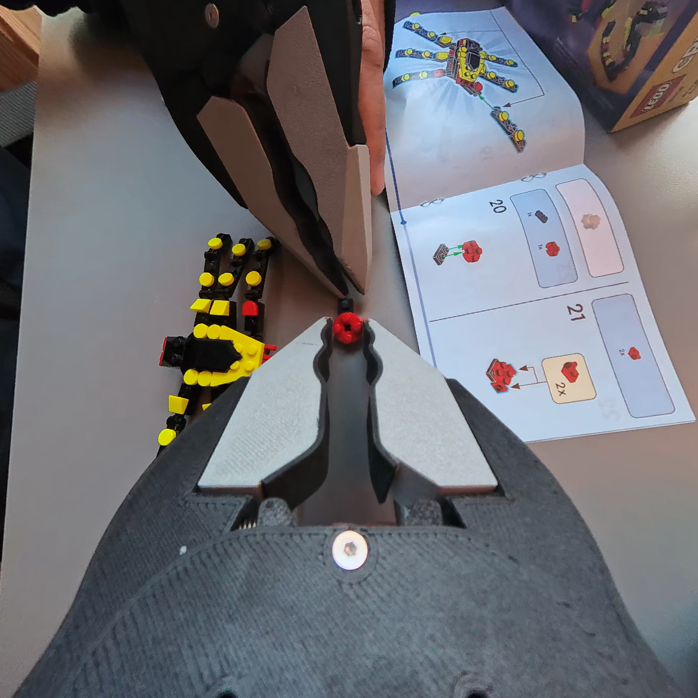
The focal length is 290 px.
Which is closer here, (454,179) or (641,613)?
(641,613)

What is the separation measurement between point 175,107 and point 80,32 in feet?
0.95

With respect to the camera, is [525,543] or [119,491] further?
[119,491]

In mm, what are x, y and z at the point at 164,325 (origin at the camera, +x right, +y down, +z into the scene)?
(-114, -15, 181)

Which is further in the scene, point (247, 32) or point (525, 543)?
point (247, 32)

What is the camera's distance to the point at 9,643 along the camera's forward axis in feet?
0.50

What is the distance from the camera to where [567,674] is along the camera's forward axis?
3.8 cm

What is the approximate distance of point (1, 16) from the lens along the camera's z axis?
569 mm

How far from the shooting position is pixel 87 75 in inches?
10.06

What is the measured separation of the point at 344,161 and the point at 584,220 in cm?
12.2

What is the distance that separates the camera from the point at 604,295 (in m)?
0.14

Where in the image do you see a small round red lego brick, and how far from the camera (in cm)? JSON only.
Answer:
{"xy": [347, 328], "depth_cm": 15.1}

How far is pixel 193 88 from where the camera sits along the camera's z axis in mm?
122

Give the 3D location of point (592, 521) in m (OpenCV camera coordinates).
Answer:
(0.099, 0.070, 0.119)

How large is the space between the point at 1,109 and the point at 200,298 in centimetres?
42.6

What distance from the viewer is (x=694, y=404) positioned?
12.2 cm

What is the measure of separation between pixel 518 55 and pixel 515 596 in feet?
0.84

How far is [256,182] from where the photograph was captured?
0.13 metres
